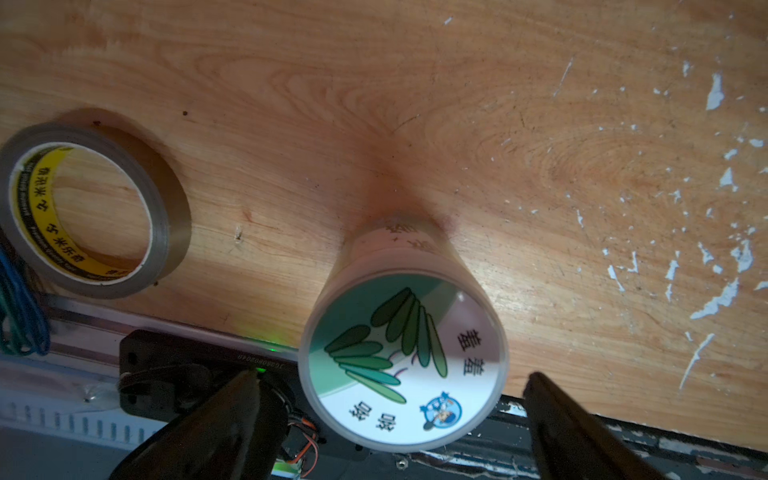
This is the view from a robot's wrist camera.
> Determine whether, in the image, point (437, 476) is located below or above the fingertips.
below
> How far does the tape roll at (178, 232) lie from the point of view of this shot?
6.6 inches
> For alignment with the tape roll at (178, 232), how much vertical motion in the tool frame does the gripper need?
up 0.5 inches
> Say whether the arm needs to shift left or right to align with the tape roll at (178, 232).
left
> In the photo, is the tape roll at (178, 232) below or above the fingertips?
above
